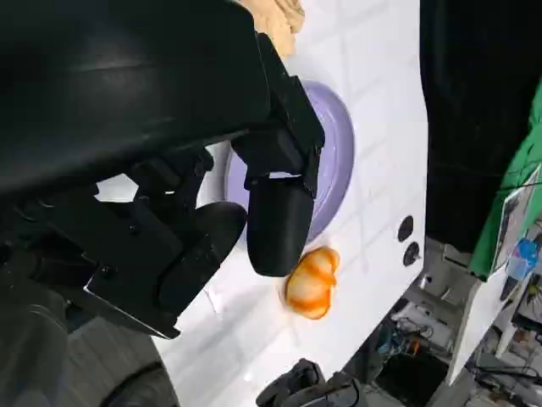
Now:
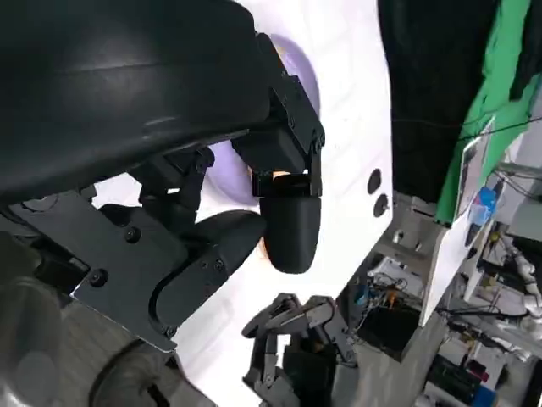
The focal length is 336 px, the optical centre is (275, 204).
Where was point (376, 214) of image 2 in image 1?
[405, 263]
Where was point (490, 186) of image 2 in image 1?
[531, 238]
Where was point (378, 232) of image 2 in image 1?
[406, 283]
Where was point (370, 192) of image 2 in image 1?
[400, 239]
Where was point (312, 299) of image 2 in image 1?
[336, 378]
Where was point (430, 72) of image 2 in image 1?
[471, 118]
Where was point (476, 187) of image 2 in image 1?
[516, 239]
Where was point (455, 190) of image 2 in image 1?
[493, 241]
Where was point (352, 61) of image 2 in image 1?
[391, 106]
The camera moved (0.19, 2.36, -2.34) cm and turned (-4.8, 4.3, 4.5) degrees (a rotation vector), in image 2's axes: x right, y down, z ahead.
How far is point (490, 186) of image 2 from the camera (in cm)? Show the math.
Same point in image 1: (531, 238)
Lens distortion: small
Without the rotation = (531, 238) rotated by (4.8, -4.3, -4.5) degrees = (493, 191)
Parallax in y = 191 - 186 = 5 px, too small to triangulate
Estimated depth: about 146.2 cm
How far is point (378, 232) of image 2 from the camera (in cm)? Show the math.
Same point in image 1: (406, 283)
Lens distortion: small
Without the rotation = (406, 283) rotated by (4.8, -4.3, -4.5) degrees = (381, 243)
Parallax in y = 243 - 232 = 11 px
Pixels from centre = 243 - 204 = 39 px
Depth = (focal length * move down - pixels from centre * move ahead) / parallax = (336 * 2.36 - 39 * (-2.34)) / 11 = (792.96 - (-91.26)) / 11 = 884.22 / 11 = 80.4 cm
